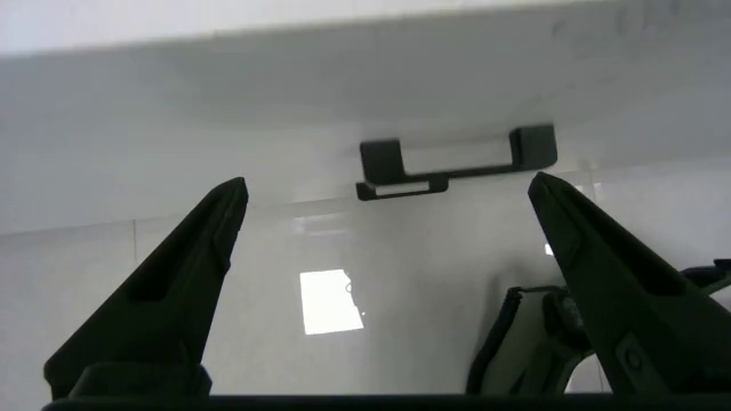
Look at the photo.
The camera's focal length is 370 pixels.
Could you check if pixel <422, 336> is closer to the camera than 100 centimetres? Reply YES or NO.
YES
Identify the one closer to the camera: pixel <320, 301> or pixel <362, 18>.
pixel <362, 18>
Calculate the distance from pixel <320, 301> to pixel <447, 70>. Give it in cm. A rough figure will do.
55 centimetres
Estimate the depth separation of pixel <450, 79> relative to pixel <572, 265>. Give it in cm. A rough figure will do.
3 centimetres
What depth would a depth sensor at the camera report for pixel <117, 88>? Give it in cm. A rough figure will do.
12 centimetres
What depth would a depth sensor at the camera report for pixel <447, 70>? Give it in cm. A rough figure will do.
13 centimetres
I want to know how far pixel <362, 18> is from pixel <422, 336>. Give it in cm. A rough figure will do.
62 centimetres
